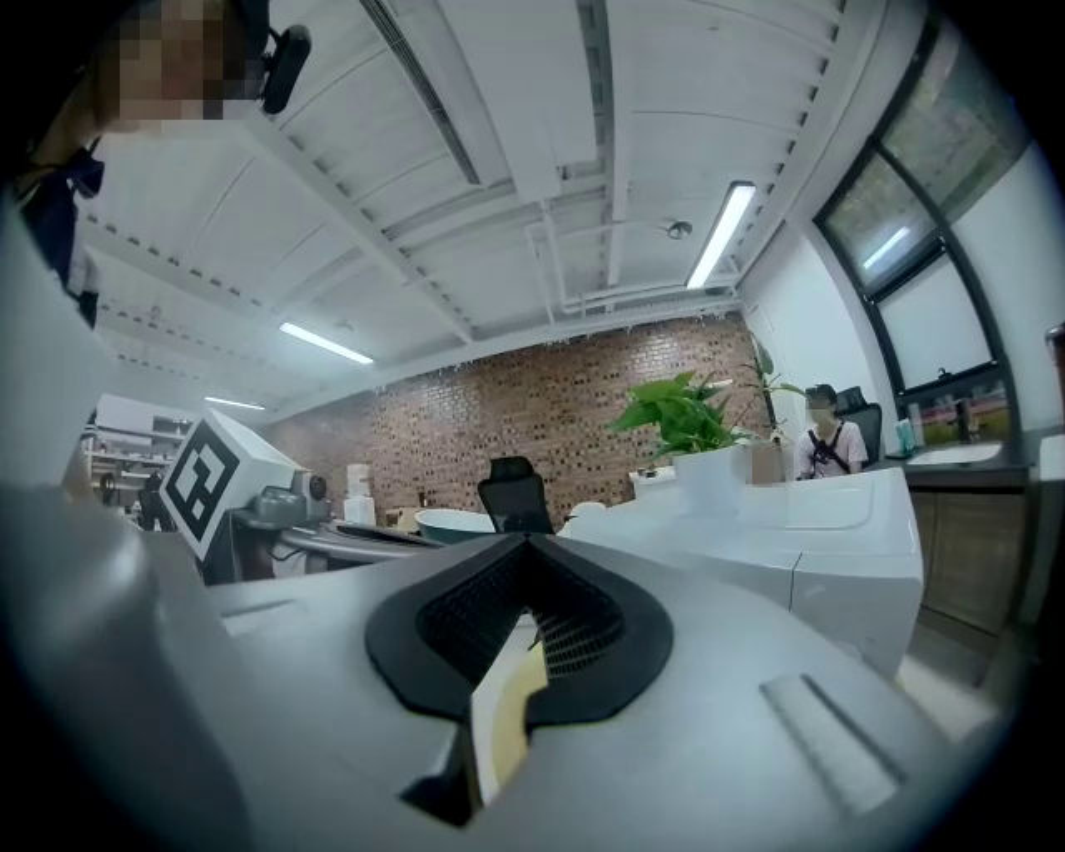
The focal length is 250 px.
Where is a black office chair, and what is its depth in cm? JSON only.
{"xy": [518, 490], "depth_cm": 174.1}
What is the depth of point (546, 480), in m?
2.700
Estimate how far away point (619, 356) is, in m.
2.762
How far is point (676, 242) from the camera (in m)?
1.977
